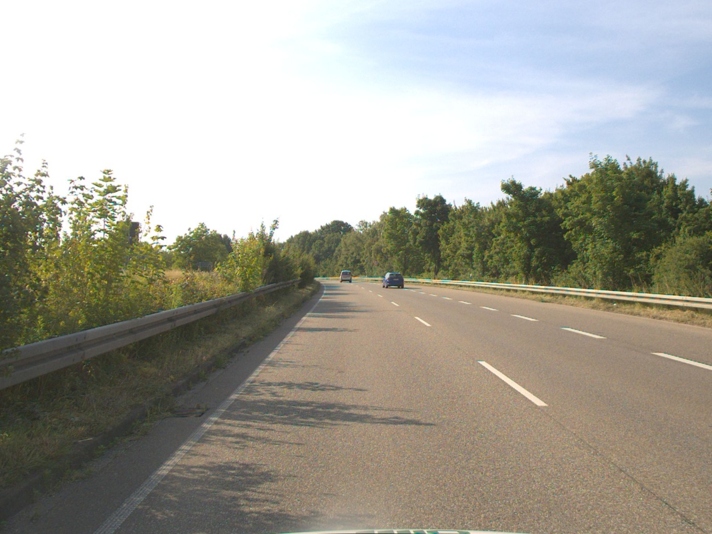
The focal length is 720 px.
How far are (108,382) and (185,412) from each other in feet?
3.65

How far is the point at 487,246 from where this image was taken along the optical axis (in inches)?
2455

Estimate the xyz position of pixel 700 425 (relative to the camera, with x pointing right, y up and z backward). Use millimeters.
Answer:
(3548, -1555, -7320)

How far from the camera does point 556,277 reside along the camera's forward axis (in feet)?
164

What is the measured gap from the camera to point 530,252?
162 feet

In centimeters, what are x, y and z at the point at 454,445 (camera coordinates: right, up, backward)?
(89, -153, -646)

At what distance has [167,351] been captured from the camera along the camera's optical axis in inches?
461

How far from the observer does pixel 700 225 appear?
3830 centimetres

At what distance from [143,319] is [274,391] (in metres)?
2.41

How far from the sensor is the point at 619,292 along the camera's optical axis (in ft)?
110

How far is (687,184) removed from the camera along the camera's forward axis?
41.4m

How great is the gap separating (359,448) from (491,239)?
57025 millimetres

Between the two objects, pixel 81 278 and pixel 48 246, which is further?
pixel 81 278

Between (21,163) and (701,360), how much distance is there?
38.7ft

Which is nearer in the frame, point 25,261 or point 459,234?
point 25,261

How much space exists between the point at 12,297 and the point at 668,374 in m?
9.51

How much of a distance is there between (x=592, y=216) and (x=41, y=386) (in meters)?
33.1

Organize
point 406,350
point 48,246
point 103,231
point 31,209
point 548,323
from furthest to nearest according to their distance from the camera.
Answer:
1. point 548,323
2. point 406,350
3. point 103,231
4. point 48,246
5. point 31,209

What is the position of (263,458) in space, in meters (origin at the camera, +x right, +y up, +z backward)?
(-0.74, -1.46, -5.79)

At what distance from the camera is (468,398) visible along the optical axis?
29.0 feet

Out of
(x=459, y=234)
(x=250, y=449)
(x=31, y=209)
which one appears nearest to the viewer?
(x=31, y=209)

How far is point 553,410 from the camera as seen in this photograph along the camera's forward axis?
8096mm

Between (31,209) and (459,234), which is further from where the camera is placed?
(459,234)
